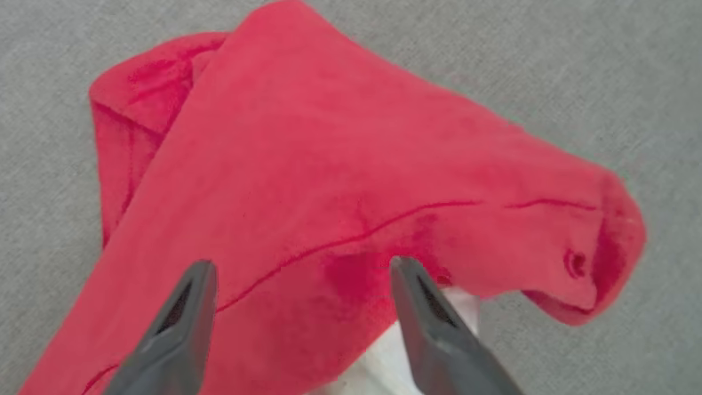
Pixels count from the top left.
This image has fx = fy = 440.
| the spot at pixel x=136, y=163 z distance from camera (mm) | 184 |
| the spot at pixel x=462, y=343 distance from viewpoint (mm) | 77 |
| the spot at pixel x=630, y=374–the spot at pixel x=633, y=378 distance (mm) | 3 |
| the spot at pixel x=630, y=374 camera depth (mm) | 219 |
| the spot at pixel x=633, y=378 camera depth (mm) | 220 |
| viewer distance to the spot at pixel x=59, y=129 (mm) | 198 |
